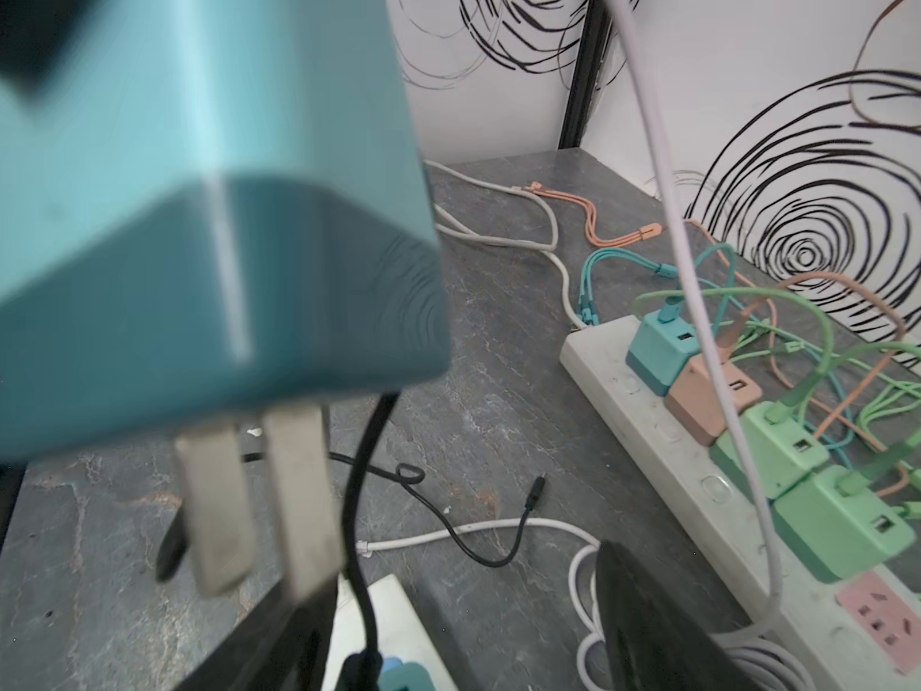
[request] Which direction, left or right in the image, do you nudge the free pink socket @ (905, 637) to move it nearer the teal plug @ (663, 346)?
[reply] left
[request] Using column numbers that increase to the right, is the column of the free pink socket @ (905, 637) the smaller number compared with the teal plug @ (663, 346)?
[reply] no
